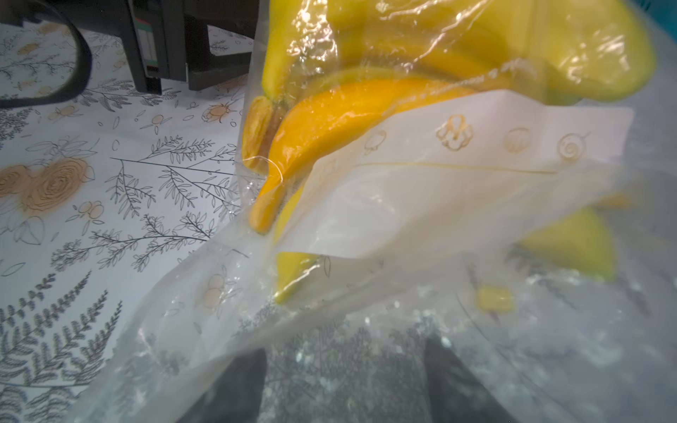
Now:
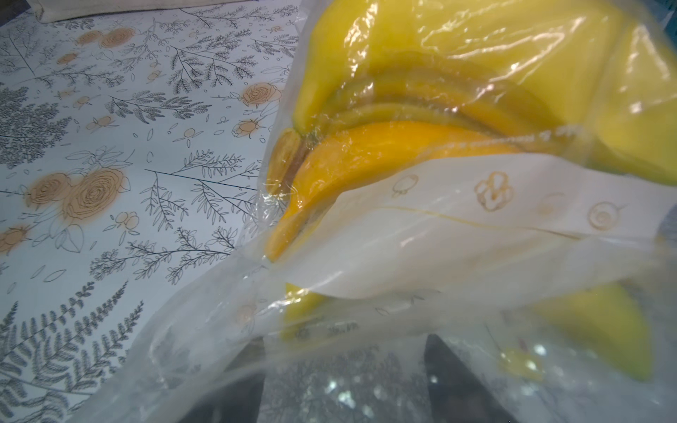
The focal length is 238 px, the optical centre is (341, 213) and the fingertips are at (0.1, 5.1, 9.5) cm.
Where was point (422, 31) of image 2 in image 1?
out of view
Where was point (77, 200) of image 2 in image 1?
[37, 191]
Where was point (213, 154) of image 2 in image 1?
[182, 140]
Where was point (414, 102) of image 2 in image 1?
[376, 61]
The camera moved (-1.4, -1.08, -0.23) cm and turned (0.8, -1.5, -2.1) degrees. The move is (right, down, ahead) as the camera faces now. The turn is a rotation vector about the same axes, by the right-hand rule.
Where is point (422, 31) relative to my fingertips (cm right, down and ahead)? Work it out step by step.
Same point in image 1: out of view, so can't triangulate
Depth by eye ≈ 10.4 cm
Right of the camera ≈ 3.5 cm
Down from the camera ≈ -7.5 cm
From the fingertips = (right, down, depth) − fingertips = (3.5, -7.5, 10.4) − (0.1, 5.1, 9.5) = (3.4, -12.6, 0.9) cm
Between the fingers? no
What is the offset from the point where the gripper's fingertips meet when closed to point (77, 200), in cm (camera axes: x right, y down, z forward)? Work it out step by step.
Same point in image 1: (37, 191)
Lens distortion: small
Without the rotation = (37, 191) rotated by (-0.8, 1.5, 2.1) degrees = (54, 184)
Shift in x = 54 − 77 = -23 px
Pixels from centre = 54 − 341 = -287 px
Depth = (focal length × move right − pixels from centre × move ahead) ÷ shift = (238 × (-1.4) − (-287) × (-0.23)) ÷ (-23) = (-333.2 − 66.01) ÷ (-23) = -399.21 ÷ (-23) = 17.4 cm
Right of the camera = (x − centre x) × depth ÷ focal length = (77 − 341) × 17.4 ÷ 238 = -19.3 cm
Down from the camera = (y − centre y) × depth ÷ focal length = (200 − 213) × 17.4 ÷ 238 = -1.0 cm
From the fingertips = (right, down, depth) − fingertips = (-19.3, -1.0, 17.4) − (0.1, 5.1, 9.5) = (-19.4, -6.1, 7.9) cm
Between the fingers? no
